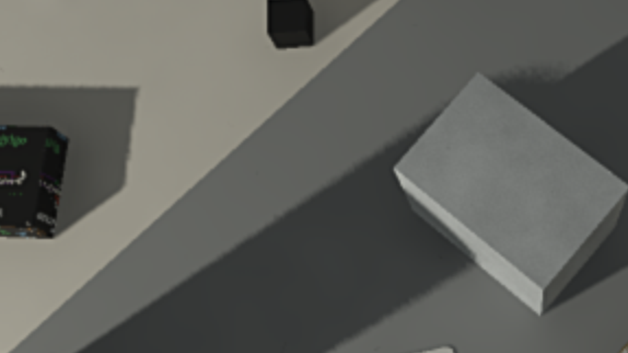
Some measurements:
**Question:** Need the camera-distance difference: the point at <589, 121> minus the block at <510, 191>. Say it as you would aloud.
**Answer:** Eight centimetres

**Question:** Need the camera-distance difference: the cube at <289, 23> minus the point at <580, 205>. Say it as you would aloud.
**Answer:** Eleven centimetres

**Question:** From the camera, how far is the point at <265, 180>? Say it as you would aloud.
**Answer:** Fifty-two centimetres

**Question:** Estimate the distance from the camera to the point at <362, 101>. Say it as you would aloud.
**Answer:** Fifty-two centimetres

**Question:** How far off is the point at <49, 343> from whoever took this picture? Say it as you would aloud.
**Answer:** Fifty-two centimetres

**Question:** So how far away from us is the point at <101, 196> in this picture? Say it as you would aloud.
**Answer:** Fifty-four centimetres

